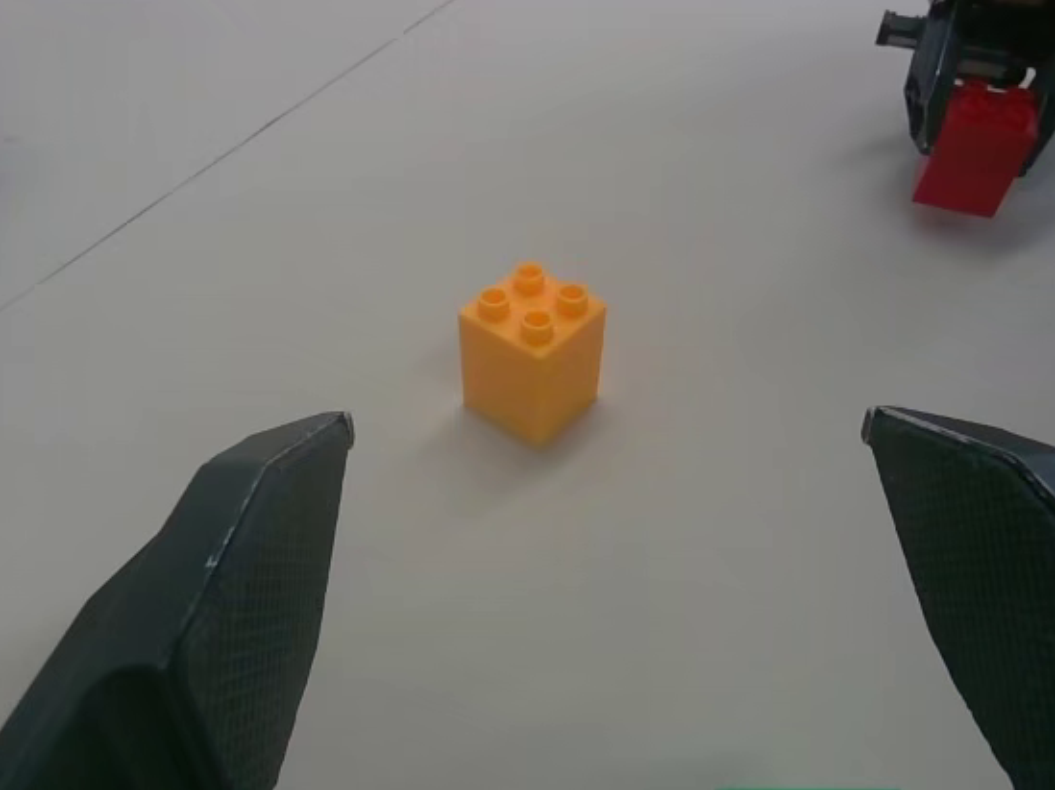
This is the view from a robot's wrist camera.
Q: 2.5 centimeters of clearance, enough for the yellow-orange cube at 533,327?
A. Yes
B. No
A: B.
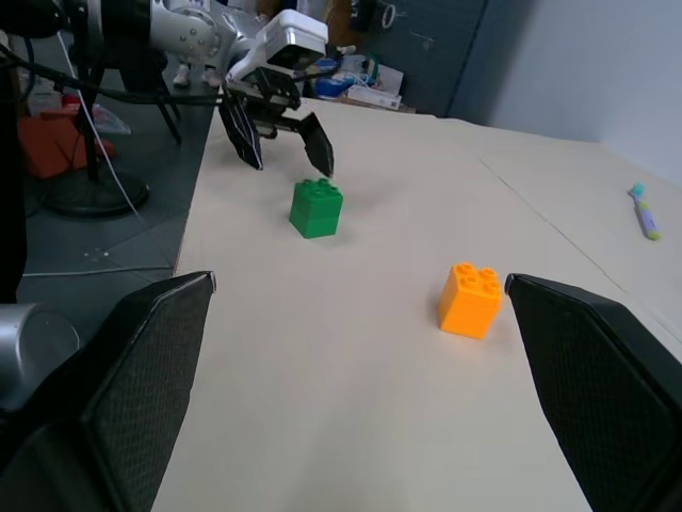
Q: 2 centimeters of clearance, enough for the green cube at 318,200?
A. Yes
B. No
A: B.
